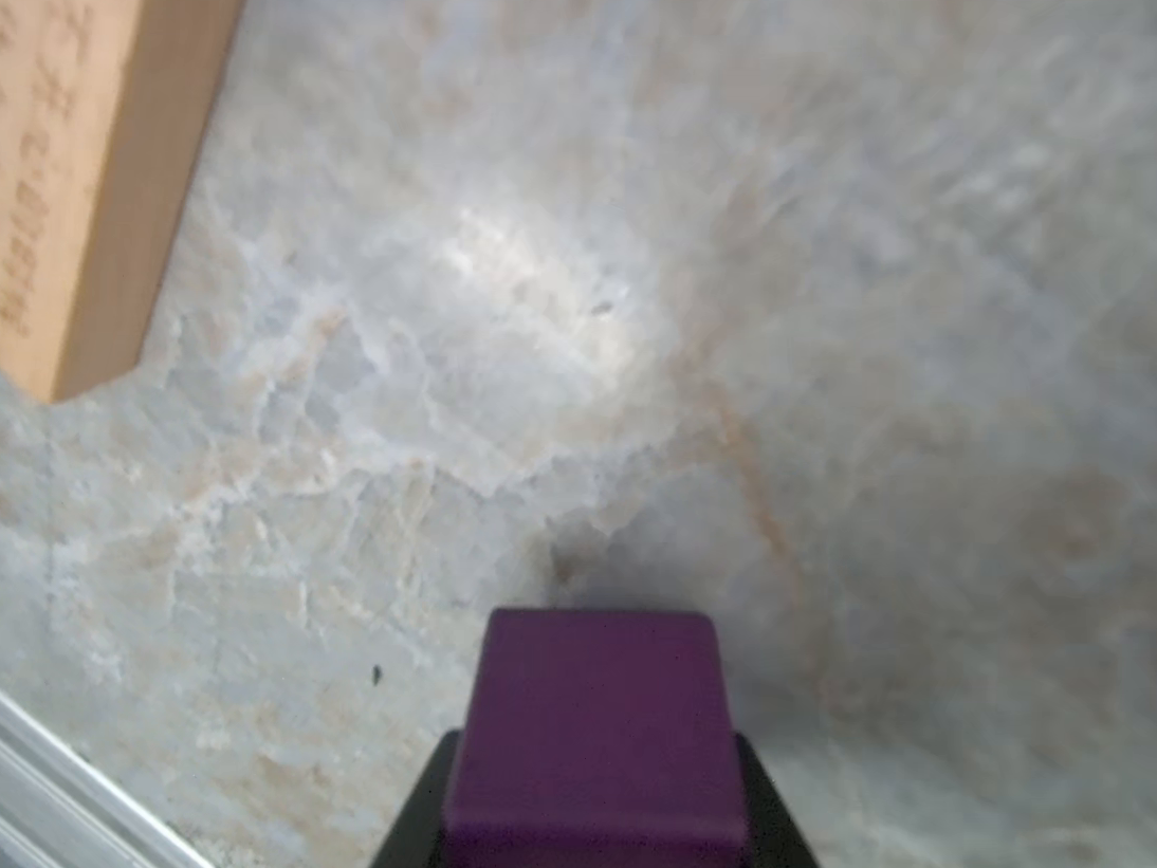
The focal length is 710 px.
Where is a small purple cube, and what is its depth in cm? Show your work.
Position in the image: (599, 825)
Opposite edges: (445, 804), (744, 804)
Size in pixels = 744 - 445 = 299 px
Physical size ≈ 3.0 cm
Depth = focal length × physical size / size in pixels = 710 × 3.0 / 299 = 7.1 cm
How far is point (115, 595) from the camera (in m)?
0.128
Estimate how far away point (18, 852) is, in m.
0.178
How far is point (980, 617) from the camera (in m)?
0.085
